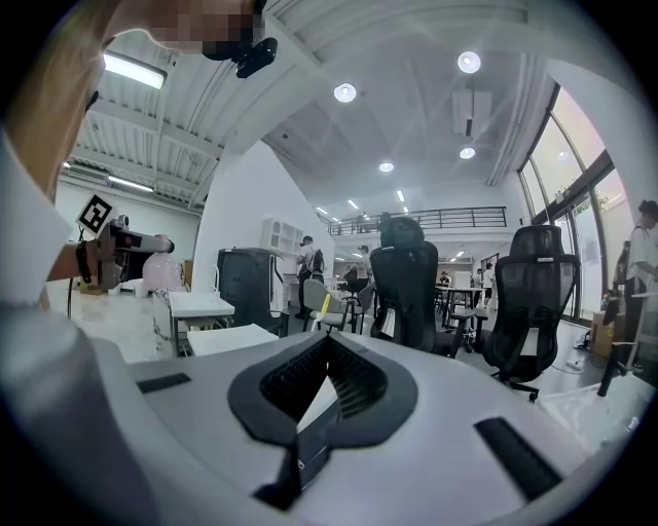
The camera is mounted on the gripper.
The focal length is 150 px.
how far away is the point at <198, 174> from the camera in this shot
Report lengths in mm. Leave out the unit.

2453

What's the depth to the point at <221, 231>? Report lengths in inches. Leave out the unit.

67

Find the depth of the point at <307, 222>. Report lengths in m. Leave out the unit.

4.14

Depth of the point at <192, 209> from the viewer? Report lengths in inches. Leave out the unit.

137

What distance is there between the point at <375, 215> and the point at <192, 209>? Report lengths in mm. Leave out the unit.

6705

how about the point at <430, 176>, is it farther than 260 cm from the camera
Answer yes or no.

yes

